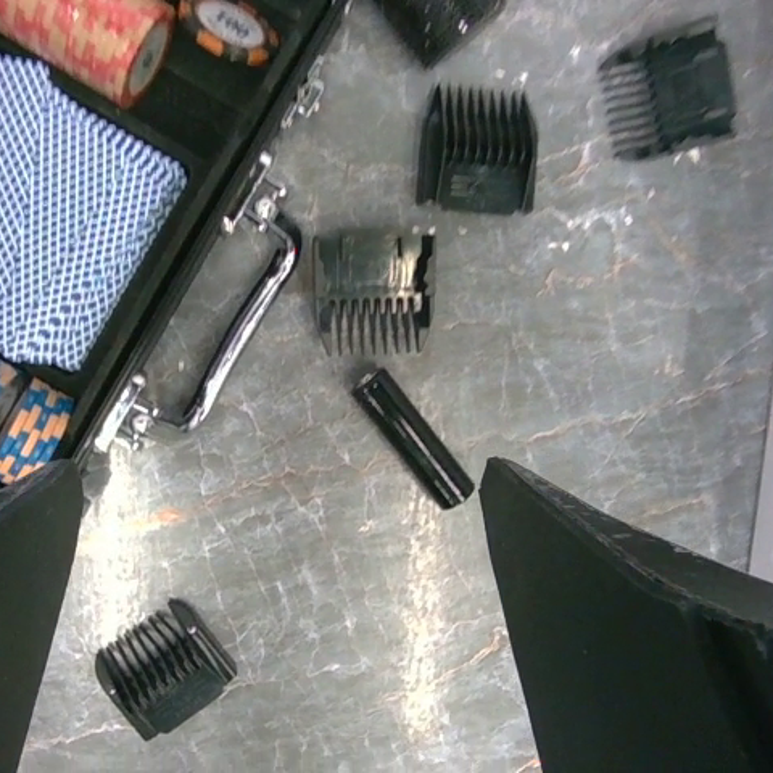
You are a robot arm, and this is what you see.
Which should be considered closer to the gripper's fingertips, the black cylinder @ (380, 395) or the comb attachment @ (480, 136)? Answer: black cylinder
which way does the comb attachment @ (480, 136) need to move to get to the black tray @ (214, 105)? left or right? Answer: left
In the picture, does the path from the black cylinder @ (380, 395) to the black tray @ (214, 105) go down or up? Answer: up
